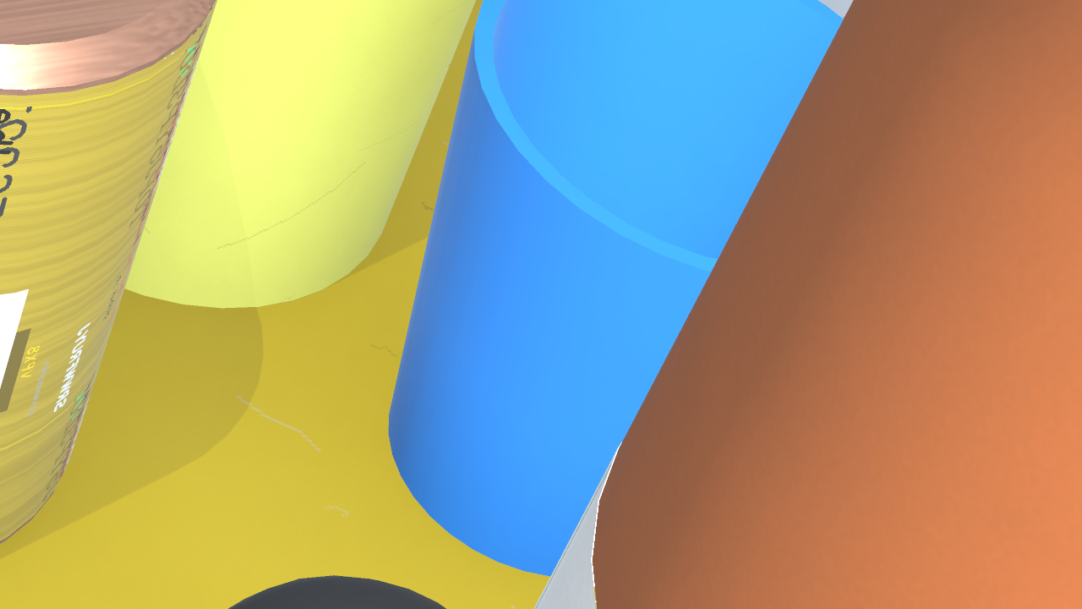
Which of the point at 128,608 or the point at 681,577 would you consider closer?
the point at 681,577

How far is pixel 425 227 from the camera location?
1.727 feet

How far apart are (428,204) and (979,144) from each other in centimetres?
32.8

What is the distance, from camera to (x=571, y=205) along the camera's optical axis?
1.351 feet

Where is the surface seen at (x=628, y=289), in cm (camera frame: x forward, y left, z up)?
(41.7, -1.3, 0.2)

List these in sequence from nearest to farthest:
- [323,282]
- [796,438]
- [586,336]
[796,438]
[586,336]
[323,282]

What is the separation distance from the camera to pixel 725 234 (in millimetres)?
487

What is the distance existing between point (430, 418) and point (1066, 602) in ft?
0.846

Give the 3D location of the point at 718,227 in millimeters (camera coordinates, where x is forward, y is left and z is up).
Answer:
(487, -30, 13)

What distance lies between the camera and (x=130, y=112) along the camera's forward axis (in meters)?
0.377

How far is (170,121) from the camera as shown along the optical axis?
1.290 feet

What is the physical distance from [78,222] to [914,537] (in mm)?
192

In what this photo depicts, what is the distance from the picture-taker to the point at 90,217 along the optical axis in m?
0.389

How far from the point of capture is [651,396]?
0.880 ft

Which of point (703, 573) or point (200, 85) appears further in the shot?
point (200, 85)

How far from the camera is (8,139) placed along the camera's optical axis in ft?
1.201

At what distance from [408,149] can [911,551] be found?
0.284 metres
